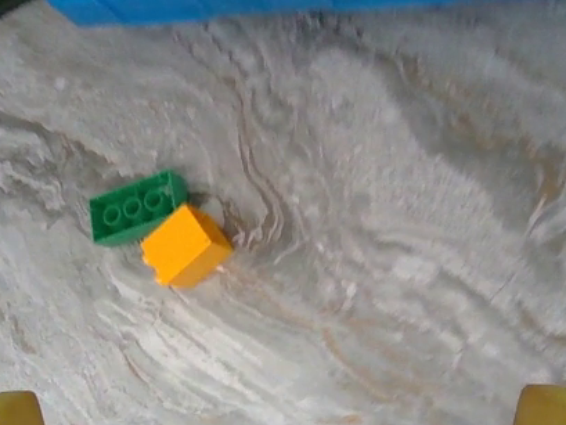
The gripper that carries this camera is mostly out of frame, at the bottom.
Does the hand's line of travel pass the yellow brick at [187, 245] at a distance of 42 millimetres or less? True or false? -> false
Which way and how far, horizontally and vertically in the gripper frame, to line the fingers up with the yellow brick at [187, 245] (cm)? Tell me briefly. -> It's 5.1 centimetres to the left and 8.2 centimetres down.
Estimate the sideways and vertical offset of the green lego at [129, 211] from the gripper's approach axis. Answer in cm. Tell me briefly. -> Shift 9.5 centimetres to the left and 7.9 centimetres down.
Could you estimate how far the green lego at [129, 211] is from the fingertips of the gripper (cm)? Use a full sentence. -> Measured from the fingertips, the green lego at [129, 211] is 28.0 centimetres away.
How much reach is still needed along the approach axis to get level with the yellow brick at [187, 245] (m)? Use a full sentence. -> The approach-axis offset between the TCP and the yellow brick at [187, 245] is 0.209 metres.
